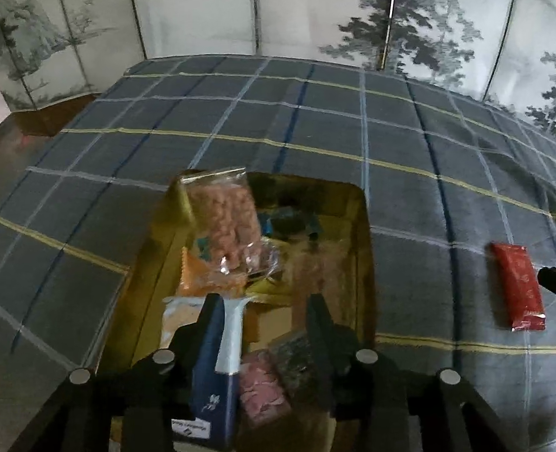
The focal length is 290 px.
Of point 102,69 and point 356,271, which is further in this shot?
point 102,69

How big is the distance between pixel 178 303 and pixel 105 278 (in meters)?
0.12

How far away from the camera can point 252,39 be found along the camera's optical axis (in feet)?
3.19

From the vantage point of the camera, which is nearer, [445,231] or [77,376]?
[77,376]

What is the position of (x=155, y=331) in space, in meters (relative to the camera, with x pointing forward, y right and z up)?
(0.214, -0.103, -0.089)

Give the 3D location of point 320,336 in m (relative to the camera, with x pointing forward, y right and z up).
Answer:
(0.089, 0.014, -0.036)

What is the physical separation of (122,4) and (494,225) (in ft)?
4.74

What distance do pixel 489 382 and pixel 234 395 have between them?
0.22 m

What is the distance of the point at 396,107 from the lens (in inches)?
17.55

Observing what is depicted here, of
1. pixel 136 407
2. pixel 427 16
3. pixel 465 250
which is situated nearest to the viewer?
pixel 136 407

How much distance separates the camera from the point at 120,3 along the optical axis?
0.82 m

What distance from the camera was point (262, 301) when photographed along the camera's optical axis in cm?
22.3

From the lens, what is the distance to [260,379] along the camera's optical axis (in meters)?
0.17

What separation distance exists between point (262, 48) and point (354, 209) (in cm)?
103.1

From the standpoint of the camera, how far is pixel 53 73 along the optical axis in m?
1.12

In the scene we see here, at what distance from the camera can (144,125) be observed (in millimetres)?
407

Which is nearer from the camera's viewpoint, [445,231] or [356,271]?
[356,271]

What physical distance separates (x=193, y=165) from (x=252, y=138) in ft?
0.29

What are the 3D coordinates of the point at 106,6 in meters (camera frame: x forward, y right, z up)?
(0.826, -0.751, 0.996)

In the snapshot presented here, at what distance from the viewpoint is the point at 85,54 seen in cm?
104.9

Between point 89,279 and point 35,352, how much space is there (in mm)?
103

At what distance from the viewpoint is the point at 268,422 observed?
0.567ft

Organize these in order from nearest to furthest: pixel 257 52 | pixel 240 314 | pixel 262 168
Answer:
1. pixel 240 314
2. pixel 262 168
3. pixel 257 52
